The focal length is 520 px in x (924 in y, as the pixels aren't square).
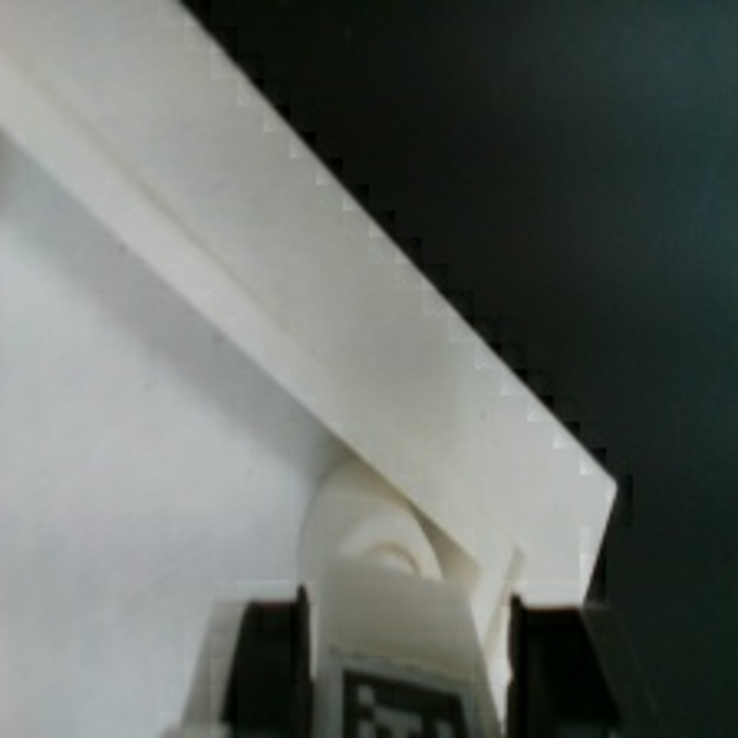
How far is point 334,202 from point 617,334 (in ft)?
0.328

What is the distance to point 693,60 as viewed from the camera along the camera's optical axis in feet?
0.512

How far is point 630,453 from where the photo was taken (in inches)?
6.60

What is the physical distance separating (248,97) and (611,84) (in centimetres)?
10.6

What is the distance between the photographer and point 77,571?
0.425 ft

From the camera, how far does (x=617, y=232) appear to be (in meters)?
0.157

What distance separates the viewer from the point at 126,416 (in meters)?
0.128

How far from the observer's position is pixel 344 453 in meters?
0.142

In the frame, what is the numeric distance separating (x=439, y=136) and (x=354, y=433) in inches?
2.15

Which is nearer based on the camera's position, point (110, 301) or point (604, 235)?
point (110, 301)

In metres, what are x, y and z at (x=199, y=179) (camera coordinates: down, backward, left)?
(-0.020, -0.101, 0.034)

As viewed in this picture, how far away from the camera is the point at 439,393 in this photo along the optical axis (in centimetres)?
11.9

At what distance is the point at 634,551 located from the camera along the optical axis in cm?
17.2

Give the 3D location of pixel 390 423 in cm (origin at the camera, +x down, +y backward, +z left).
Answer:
(0.8, -11.7, -0.4)

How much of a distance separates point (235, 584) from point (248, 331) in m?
0.051

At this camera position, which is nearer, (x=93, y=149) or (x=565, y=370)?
(x=93, y=149)

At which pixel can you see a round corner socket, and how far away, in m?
(373,528), 0.122 m

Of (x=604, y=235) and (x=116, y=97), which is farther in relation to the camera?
(x=604, y=235)

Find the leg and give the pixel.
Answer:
(413, 644)
